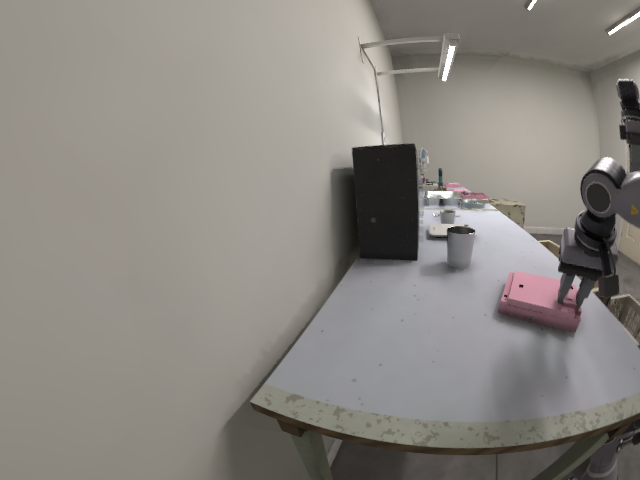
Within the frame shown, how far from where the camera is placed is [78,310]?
11.9 cm

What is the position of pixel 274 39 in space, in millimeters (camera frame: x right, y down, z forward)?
(-82, -363, 336)

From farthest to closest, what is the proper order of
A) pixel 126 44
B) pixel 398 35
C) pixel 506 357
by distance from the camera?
pixel 398 35 → pixel 506 357 → pixel 126 44

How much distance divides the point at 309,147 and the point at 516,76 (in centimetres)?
381.1

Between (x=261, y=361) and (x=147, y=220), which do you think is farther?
(x=261, y=361)

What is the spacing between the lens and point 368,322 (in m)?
0.396

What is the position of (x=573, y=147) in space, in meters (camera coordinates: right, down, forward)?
(3.674, -1.340, 2.003)

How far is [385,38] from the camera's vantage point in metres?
2.191

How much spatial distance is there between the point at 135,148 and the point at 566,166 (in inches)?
170.64

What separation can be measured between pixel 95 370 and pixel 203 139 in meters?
0.256

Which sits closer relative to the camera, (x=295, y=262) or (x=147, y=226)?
(x=147, y=226)

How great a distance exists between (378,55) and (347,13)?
930mm

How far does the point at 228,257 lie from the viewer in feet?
0.944

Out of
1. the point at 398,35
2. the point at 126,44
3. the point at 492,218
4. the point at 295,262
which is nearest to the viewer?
the point at 126,44

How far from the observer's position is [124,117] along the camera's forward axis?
148mm

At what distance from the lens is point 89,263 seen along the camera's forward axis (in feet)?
0.433

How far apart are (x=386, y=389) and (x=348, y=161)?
0.642 metres

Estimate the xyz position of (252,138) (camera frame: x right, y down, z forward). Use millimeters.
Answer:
(-95, -143, 318)

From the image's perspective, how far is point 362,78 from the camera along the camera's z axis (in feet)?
3.123

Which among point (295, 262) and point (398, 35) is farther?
point (398, 35)

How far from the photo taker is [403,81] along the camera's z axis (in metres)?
2.808

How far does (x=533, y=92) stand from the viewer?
2.055m

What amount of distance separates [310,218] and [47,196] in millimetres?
440
